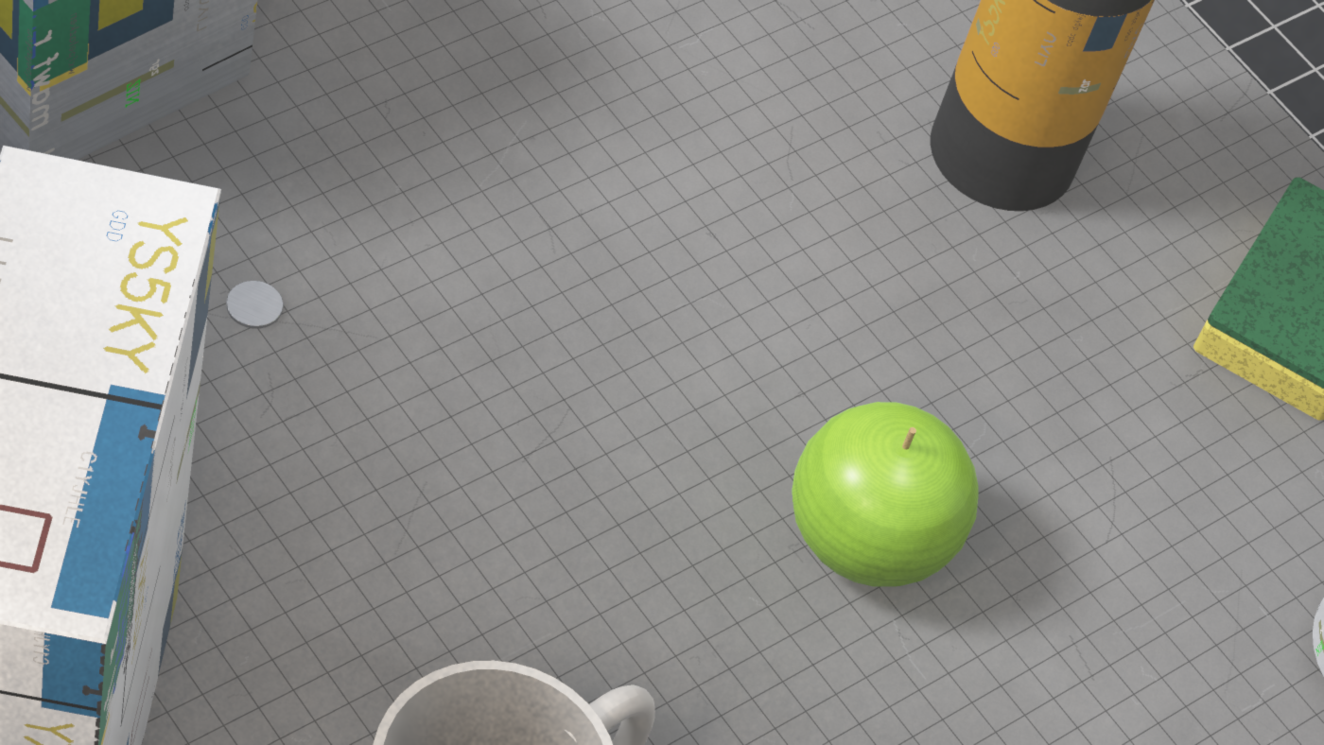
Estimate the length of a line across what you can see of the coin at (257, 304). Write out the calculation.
Real size ≈ 2.0 cm
Opposite edges: (226, 304), (282, 304)
Size in pixels = 282 − 226 = 56 px
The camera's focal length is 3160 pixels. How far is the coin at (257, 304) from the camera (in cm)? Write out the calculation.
Distance = focal length × real size ÷ size in pixels = 3160 × 2.0 ÷ 56 = 112.9 cm
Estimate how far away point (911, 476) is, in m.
1.086
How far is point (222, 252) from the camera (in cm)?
116.2
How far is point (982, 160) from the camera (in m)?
1.226
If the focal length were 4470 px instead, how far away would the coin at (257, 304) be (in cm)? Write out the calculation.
Distance = focal length × real size ÷ size in pixels = 4470 × 2.0 ÷ 56 = 159.6 cm
